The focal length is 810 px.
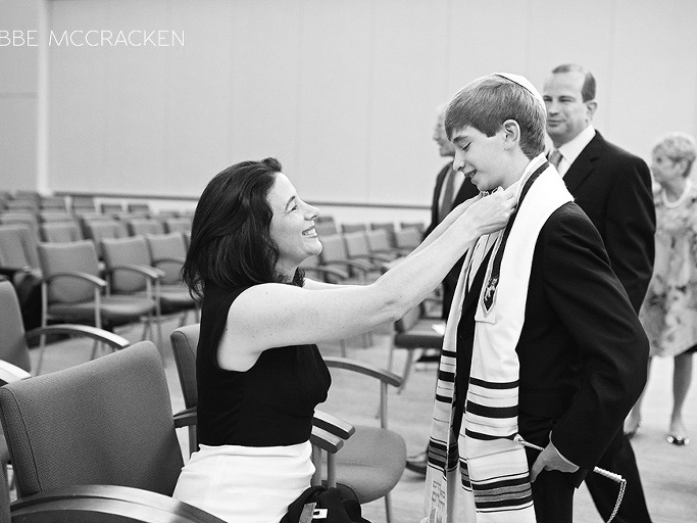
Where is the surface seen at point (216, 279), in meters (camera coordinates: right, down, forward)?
(-0.27, 0.04, 1.66)

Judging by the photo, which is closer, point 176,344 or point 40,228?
point 176,344

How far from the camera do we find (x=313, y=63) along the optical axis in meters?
11.6

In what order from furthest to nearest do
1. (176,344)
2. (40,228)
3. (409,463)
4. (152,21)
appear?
(152,21)
(40,228)
(409,463)
(176,344)

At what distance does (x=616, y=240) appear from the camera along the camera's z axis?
98.4 inches

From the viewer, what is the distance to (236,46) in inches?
478

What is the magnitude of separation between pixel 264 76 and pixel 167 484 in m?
10.7

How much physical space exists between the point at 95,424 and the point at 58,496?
0.83 ft

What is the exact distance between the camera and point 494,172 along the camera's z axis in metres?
1.55

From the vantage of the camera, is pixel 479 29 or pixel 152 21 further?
pixel 152 21

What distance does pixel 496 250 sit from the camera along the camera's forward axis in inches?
60.8

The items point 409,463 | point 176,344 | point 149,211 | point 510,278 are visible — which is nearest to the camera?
point 510,278

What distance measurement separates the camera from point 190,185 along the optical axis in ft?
41.5

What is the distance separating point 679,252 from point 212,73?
372 inches

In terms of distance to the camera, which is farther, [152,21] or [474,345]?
[152,21]

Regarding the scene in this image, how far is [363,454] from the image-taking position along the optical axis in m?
2.45

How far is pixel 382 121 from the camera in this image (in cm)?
1126

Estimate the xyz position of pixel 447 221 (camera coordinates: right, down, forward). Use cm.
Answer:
(23, -9, 189)

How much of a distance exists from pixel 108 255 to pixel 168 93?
7.92 m

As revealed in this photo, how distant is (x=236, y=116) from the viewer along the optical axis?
482 inches

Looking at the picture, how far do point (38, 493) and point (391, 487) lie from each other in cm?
106

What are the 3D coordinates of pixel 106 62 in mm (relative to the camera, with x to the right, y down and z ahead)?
(-3981, -3267, 13233)

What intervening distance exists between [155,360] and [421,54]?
9.68 m
